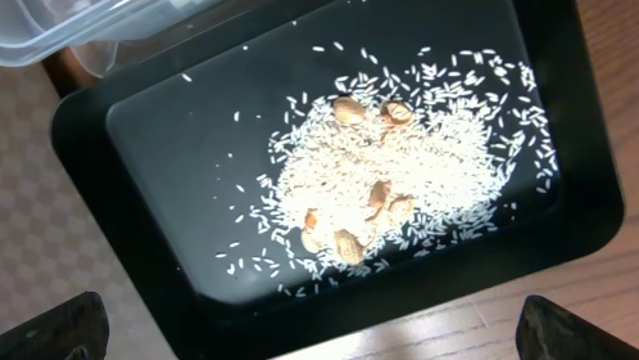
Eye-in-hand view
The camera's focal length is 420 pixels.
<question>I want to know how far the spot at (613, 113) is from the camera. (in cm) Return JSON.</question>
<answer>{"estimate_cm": 24.7}</answer>
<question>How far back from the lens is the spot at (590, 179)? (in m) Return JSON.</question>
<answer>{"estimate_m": 0.236}</answer>
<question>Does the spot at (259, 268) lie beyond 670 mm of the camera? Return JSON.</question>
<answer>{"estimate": false}</answer>
